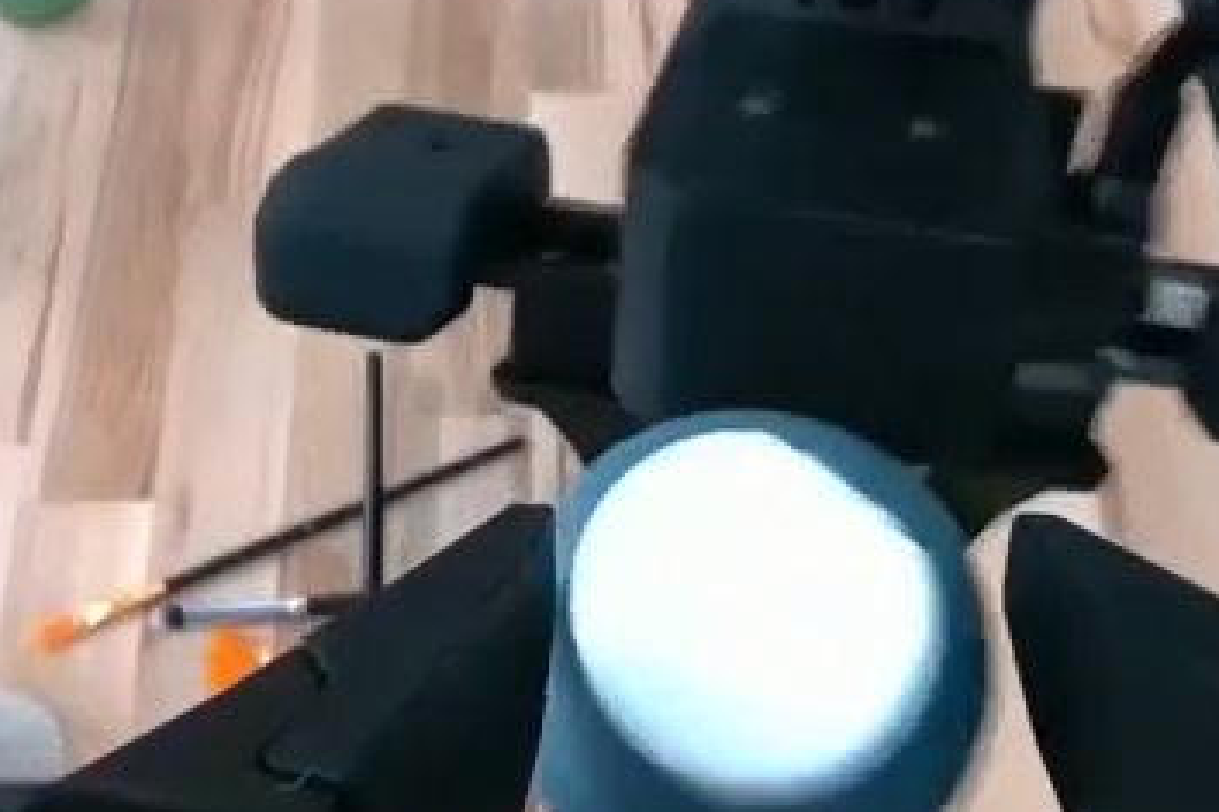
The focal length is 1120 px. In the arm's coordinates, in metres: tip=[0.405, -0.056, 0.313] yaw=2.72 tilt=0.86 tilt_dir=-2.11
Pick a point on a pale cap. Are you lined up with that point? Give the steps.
Pale cap: at (751, 616)
Going straight down, the gripper lands at: (791, 581)
Error right in the image: about -0.009 m
Error up in the image: about -0.012 m
Image right, in the arm's axes = (cos(yaw), sin(yaw)) = (cos(2.72), sin(2.72)) = (-0.912, 0.409)
Image up, in the arm's axes = (-sin(yaw), cos(yaw)) = (-0.409, -0.912)
Move = error right * image right + error up * image up = -0.009 * (-0.912, 0.409) + (-0.012) * (-0.409, -0.912) = (0.013, 0.007) m
New position = tip + move = (0.405, -0.056) + (0.013, 0.007) = (0.418, -0.049) m
Length of the move = sqrt(0.013^2 + 0.007^2) = 0.015 m
Lined up (within 0.02 m)? 0.015 < 0.02, so yes
